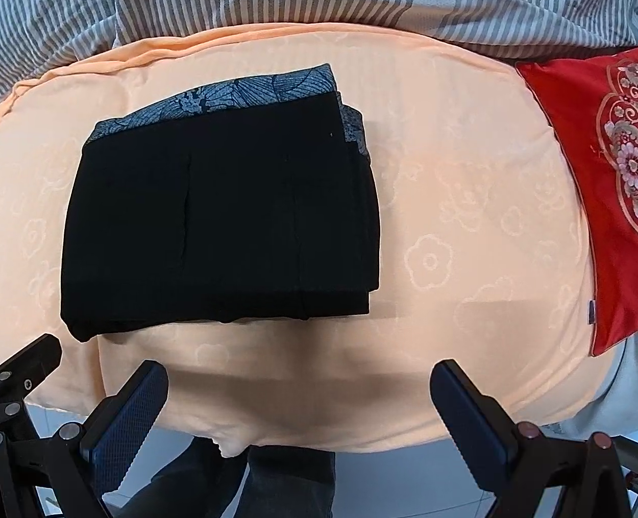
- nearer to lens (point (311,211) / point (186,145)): point (311,211)
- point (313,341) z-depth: 0.274 m
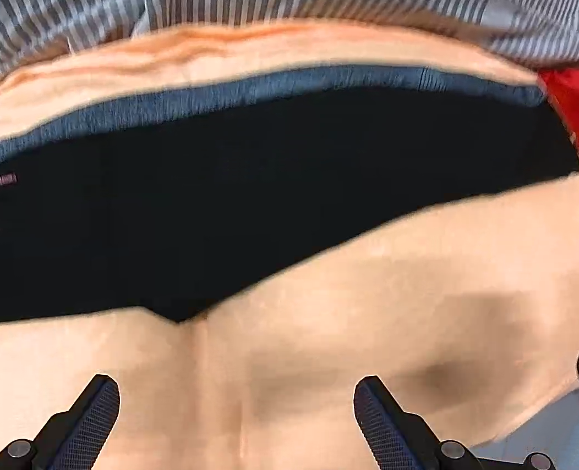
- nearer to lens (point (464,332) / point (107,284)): point (107,284)
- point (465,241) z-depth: 0.320 m
